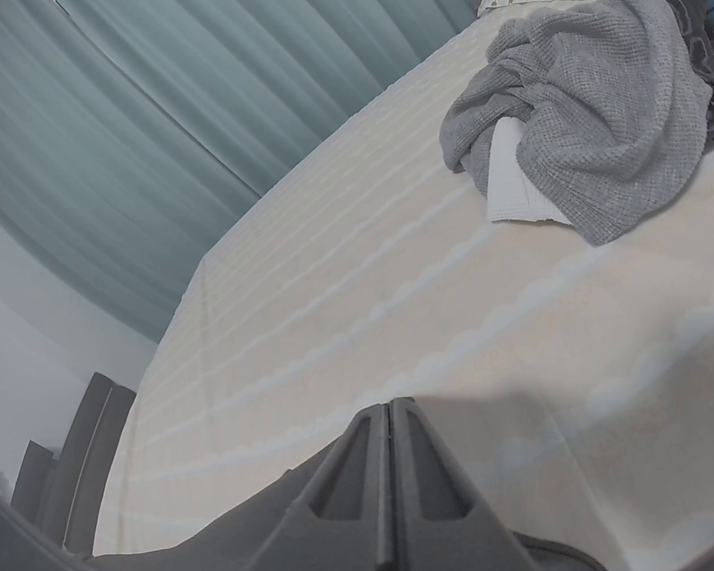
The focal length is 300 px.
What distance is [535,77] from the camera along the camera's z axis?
163 millimetres

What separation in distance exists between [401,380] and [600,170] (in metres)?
0.186

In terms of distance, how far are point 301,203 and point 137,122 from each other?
1.190m

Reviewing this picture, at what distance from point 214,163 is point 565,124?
1.475 meters

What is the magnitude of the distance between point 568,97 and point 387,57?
1.201 meters

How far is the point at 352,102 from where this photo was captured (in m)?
1.132

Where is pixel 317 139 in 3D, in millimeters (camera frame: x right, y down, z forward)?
(-189, -653, 1231)

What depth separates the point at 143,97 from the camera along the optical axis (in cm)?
102.9

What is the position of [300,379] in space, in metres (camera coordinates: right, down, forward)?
(-0.056, 0.094, 0.290)

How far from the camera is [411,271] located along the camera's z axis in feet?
0.868

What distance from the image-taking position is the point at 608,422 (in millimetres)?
106

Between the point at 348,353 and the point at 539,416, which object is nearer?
the point at 539,416

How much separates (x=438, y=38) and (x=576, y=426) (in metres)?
1.424

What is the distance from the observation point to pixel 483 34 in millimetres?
551

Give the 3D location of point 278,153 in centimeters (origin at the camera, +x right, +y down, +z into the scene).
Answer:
(-37.2, -59.9, 126.3)

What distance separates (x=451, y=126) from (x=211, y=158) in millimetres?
1341

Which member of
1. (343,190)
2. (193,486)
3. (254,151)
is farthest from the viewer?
(254,151)

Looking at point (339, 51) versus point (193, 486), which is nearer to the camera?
point (193, 486)

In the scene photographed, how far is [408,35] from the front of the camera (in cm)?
95.5

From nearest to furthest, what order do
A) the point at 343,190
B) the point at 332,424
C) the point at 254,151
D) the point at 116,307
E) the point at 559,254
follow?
the point at 559,254
the point at 332,424
the point at 343,190
the point at 254,151
the point at 116,307

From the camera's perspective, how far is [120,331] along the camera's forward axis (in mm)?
1916

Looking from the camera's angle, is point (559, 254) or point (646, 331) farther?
point (559, 254)

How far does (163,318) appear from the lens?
1982 mm
